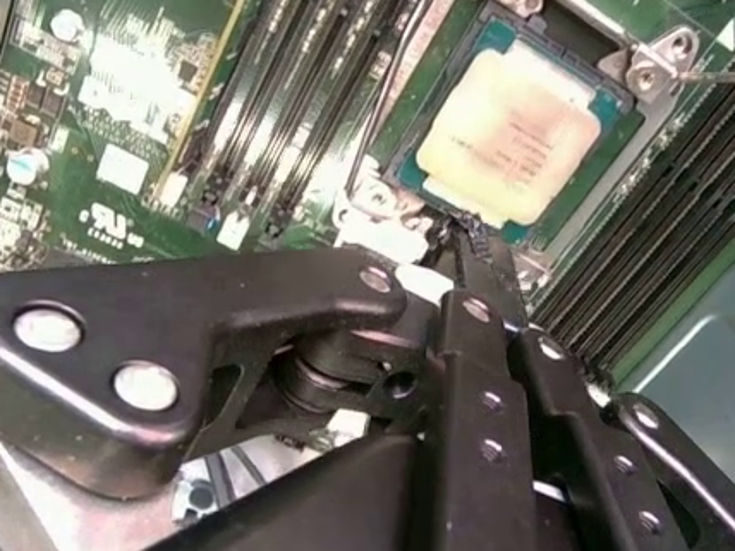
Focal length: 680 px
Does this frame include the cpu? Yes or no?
Yes
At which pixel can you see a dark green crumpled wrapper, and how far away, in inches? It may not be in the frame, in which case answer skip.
skip
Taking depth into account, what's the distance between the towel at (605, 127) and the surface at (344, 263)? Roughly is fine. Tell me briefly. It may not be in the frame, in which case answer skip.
skip
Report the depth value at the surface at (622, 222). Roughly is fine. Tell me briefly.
8 inches or so.
